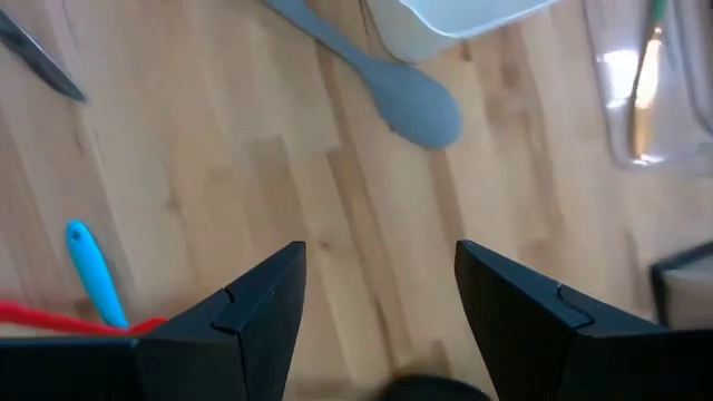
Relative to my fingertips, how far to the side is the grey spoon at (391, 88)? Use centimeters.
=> right 1.9 centimeters
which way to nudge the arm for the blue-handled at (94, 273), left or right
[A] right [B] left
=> B
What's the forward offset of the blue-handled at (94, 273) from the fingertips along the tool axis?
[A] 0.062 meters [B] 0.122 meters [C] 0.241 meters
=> B
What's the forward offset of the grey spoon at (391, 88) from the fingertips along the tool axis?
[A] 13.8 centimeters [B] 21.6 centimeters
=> B
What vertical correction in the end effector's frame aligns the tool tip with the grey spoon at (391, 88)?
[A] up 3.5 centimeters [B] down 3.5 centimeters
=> A
